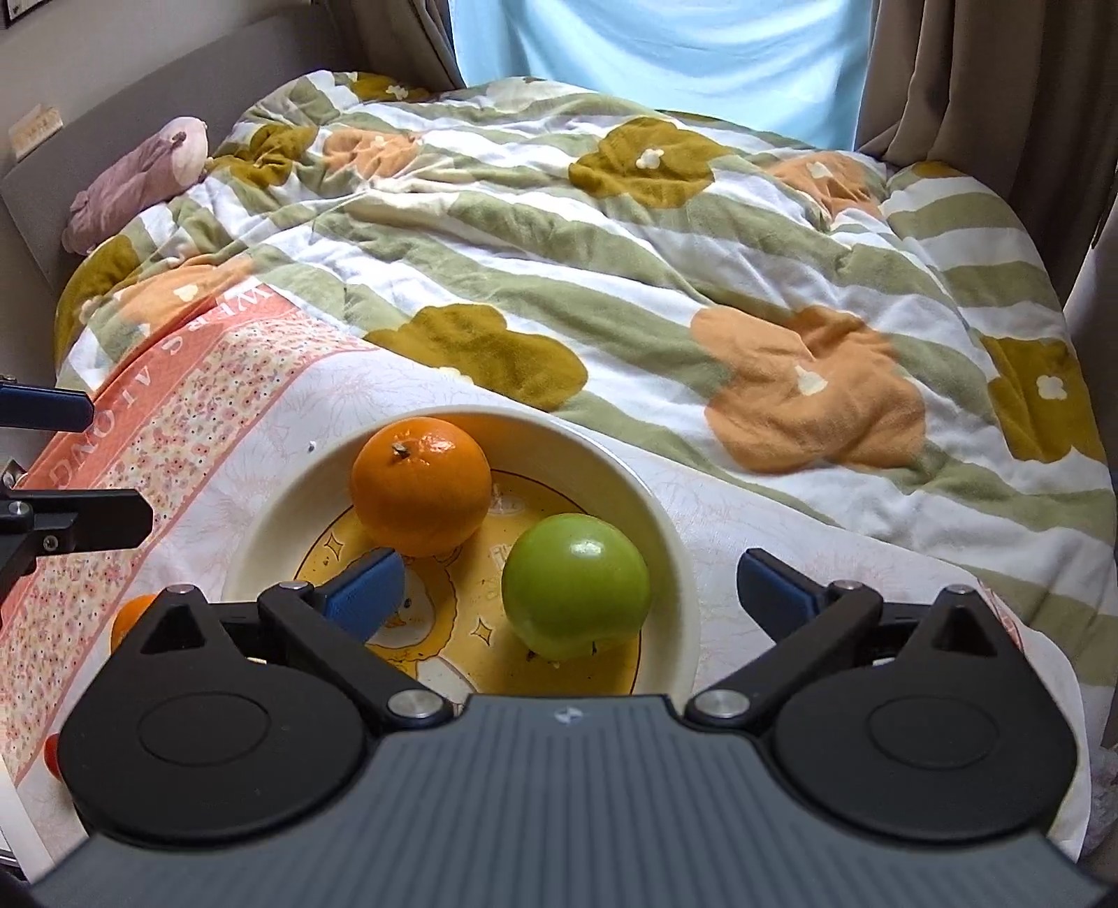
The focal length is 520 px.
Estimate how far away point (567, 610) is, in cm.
16.8
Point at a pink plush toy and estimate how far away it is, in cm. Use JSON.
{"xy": [168, 162], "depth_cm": 74.1}
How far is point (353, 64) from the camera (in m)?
1.234
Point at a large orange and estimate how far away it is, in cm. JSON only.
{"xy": [420, 480], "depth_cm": 19.9}
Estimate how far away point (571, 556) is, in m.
0.174
